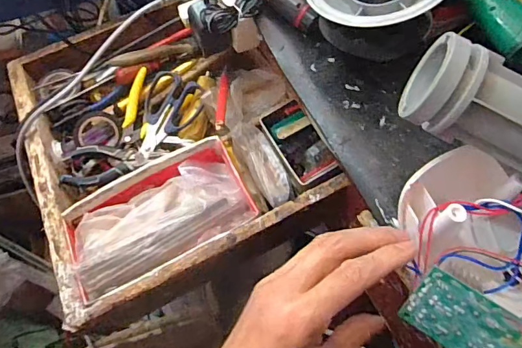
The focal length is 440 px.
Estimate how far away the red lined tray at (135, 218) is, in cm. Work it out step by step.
Endpoints: (72, 257), (237, 171)
Actual size ≈ 22.4 cm
Size in pixels = sqrt((237 - 72)^2 + (257 - 171)^2) = 186 px
Distance from the camera = focal length * actual size / size in pixels = 440 * 22.4 / 186 = 53.0 cm
